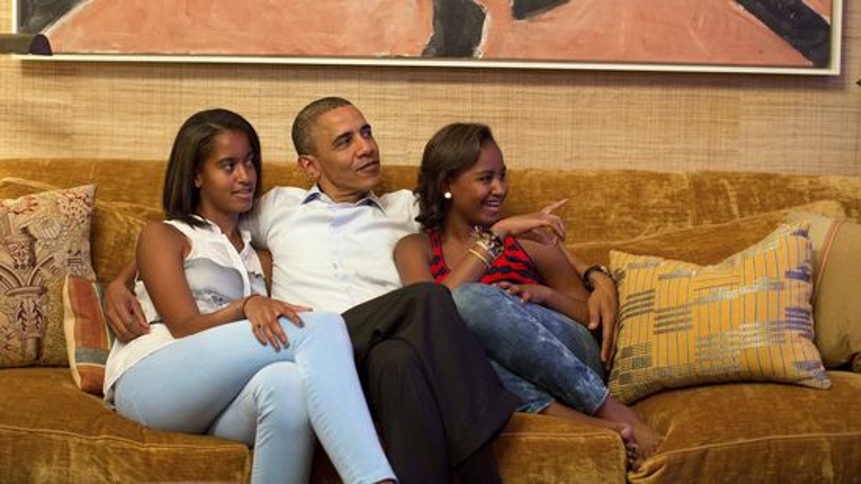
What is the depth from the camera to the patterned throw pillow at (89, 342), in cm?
280.9
